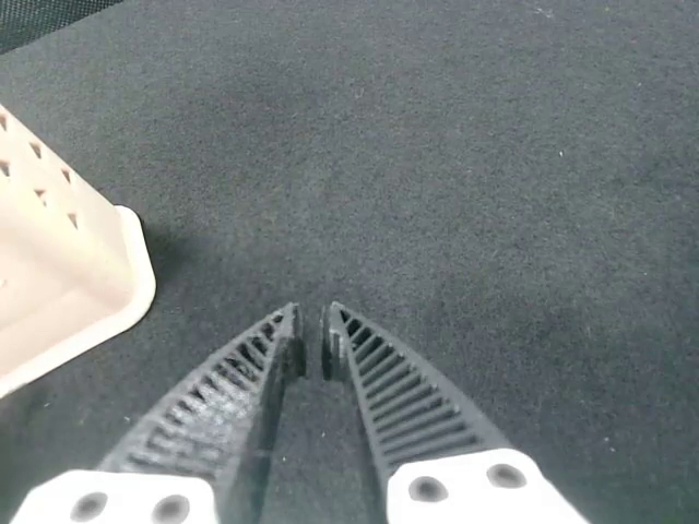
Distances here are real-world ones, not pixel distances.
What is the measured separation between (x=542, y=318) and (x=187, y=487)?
13.0cm

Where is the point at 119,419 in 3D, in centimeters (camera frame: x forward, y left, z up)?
(19.1, 8.5, -6.3)

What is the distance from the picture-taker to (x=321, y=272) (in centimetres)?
19.8

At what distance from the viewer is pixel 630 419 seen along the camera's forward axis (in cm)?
14.7

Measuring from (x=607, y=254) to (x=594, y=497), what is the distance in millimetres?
77

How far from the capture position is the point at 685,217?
0.17 m

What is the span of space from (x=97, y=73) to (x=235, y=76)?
0.321 ft

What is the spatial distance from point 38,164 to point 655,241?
21.5 cm

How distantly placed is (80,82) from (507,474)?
0.32m

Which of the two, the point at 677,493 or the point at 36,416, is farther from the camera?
the point at 36,416

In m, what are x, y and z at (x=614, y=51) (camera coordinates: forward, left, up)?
(0.210, -0.114, 0.085)

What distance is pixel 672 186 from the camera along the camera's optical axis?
0.18 metres

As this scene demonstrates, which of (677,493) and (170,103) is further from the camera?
(170,103)

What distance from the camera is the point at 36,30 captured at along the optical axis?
0.35 meters

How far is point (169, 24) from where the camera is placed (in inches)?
12.05

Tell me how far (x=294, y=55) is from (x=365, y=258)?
13.1 cm

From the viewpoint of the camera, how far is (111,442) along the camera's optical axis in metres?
0.19

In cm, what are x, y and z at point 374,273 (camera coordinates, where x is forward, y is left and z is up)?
(19.1, -1.2, -0.7)

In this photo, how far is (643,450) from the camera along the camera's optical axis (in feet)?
0.47

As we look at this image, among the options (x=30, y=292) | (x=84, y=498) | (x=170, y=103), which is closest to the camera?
(x=84, y=498)

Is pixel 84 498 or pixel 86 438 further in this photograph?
pixel 86 438

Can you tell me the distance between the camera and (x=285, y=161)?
0.23 m

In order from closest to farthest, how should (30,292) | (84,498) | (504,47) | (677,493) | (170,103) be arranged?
(84,498), (677,493), (30,292), (504,47), (170,103)
